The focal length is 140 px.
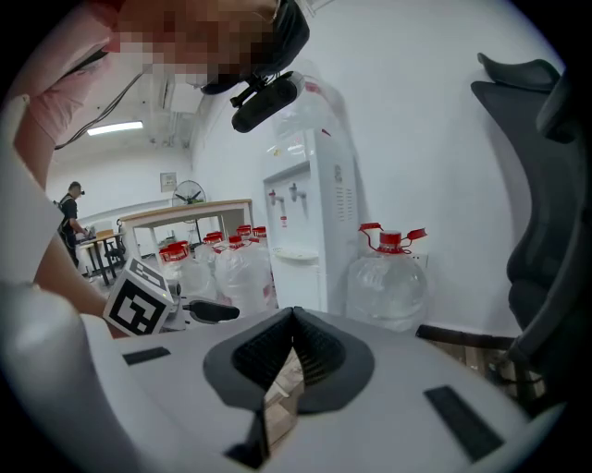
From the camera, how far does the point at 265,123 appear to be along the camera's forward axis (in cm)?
80.9

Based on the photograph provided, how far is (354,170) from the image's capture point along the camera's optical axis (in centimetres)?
52.6

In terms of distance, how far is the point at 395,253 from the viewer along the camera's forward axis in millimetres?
319

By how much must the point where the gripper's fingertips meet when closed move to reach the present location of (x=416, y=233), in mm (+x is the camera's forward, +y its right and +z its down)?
(148, 277, -66)

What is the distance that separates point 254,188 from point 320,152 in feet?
2.76

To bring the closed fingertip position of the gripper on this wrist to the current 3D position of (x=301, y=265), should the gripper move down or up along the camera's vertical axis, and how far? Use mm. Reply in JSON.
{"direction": "down", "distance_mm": 38}

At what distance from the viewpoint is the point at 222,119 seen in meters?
1.29

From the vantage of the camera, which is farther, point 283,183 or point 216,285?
point 216,285

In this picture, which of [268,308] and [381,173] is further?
[268,308]

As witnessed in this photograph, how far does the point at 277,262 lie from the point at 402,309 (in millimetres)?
459

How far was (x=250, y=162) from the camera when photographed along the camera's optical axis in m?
1.04

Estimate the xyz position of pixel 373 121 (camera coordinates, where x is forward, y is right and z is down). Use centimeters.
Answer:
(41.3, 30.7, -46.7)

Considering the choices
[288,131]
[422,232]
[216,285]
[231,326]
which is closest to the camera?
[231,326]

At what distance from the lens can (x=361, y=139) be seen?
0.47 metres

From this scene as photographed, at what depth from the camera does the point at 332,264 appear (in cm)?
42.6

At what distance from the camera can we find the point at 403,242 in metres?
0.46

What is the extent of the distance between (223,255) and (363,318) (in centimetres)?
56.7

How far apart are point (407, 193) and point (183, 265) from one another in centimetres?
91.7

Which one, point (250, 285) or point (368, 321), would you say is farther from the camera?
point (250, 285)

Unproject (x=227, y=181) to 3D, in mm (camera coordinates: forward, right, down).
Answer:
(1457, -791, -668)

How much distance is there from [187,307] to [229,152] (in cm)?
160.5

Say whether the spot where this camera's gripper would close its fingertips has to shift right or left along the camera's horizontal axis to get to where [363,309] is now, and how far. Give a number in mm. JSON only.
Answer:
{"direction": "right", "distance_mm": 196}

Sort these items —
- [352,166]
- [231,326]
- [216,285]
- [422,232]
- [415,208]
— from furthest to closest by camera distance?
[216,285], [352,166], [415,208], [422,232], [231,326]

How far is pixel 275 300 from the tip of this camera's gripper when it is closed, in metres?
0.68

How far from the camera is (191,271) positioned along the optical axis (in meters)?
0.50

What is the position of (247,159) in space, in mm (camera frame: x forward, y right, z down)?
(1063, -409, -681)

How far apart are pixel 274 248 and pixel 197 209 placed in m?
0.72
